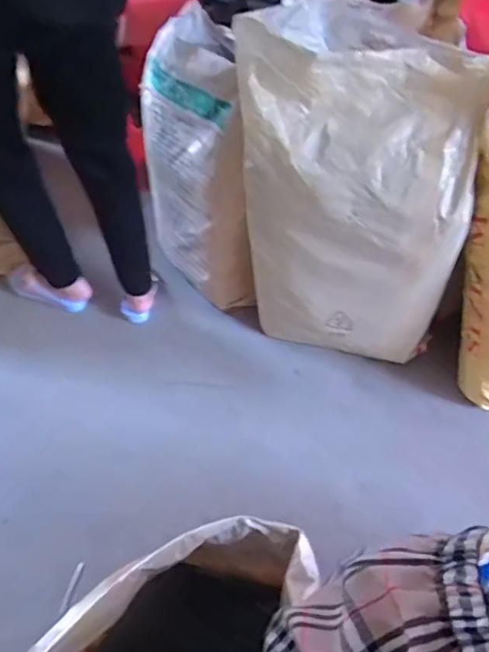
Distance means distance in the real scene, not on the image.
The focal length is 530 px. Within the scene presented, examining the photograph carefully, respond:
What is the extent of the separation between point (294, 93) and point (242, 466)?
2.634ft

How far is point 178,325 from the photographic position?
1414 mm

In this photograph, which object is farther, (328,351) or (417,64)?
(328,351)

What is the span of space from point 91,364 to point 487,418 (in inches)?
38.02

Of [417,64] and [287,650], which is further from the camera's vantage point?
[417,64]

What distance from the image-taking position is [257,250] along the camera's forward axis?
1169mm

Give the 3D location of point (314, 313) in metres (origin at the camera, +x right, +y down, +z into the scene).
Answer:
(0.163, -0.027, 1.234)

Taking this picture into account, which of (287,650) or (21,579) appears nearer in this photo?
(287,650)

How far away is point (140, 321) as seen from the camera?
141.2cm

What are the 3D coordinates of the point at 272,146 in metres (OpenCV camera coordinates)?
(0.053, -0.324, 0.998)

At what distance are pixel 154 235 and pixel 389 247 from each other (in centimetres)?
70.1

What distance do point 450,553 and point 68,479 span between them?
1.164 meters

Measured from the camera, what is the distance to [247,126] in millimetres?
1007

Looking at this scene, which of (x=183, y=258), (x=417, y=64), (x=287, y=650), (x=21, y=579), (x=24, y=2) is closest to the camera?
(x=287, y=650)

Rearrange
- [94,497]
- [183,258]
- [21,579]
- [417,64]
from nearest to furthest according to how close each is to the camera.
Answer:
[417,64] → [21,579] → [94,497] → [183,258]

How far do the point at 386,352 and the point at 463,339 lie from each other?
0.183 meters

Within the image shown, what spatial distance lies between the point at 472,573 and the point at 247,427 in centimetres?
109.1

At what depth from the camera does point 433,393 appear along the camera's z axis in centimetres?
123.8

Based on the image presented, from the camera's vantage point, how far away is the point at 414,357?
128.3cm

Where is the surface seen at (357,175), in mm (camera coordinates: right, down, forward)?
(209, -274, 996)

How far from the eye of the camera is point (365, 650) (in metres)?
0.209

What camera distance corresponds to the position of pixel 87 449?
127.6 centimetres

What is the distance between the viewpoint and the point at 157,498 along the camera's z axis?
4.082 ft
